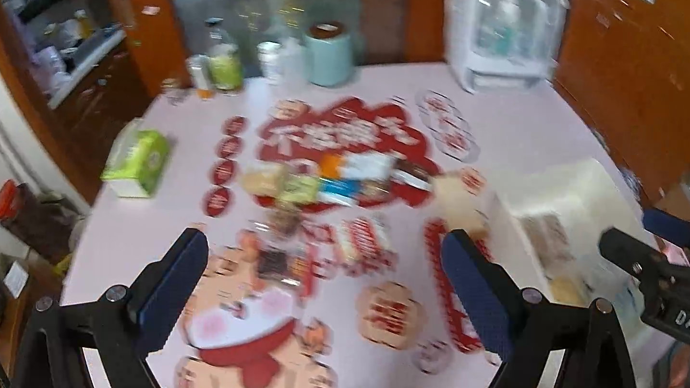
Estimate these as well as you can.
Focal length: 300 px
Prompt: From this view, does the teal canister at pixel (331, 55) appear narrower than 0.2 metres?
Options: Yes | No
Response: Yes

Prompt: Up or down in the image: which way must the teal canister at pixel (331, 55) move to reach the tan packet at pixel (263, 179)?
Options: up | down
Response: down

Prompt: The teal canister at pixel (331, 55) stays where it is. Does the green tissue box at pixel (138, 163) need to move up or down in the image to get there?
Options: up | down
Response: up

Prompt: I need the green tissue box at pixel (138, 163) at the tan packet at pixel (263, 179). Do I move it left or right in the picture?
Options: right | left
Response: right

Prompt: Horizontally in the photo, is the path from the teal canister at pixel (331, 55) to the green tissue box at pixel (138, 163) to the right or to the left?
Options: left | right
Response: left

